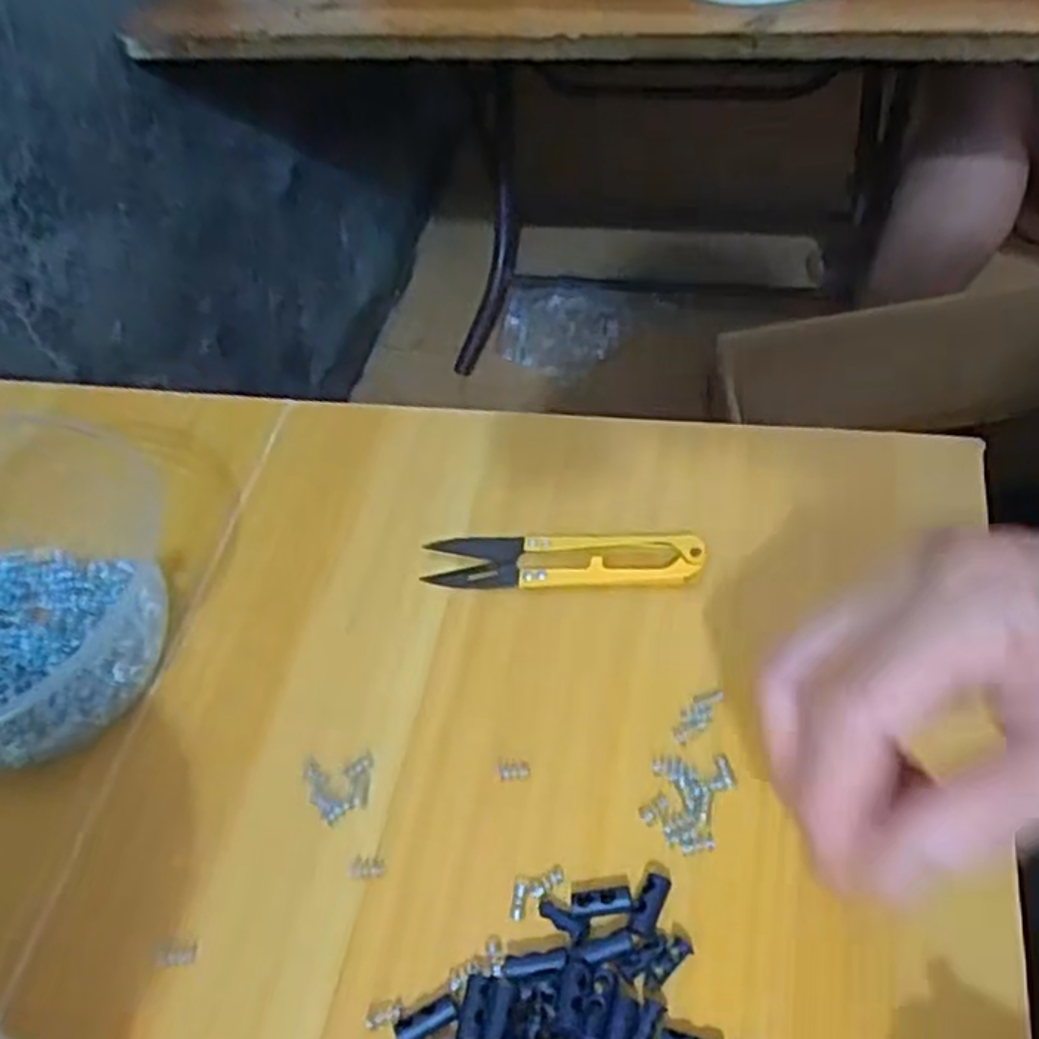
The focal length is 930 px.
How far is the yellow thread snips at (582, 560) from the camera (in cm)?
35.3
